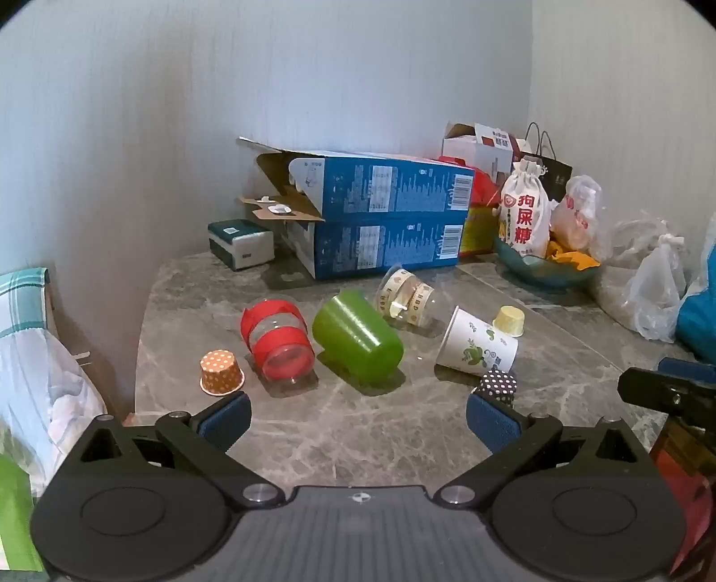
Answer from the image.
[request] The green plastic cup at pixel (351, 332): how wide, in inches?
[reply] 2.6 in
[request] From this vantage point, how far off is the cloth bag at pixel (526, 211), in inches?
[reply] 21.6 in
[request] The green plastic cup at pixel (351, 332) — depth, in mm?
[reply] 329 mm
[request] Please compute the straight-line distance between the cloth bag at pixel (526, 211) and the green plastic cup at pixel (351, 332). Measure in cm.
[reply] 44.4 cm
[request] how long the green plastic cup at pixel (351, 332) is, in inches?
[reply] 3.9 in
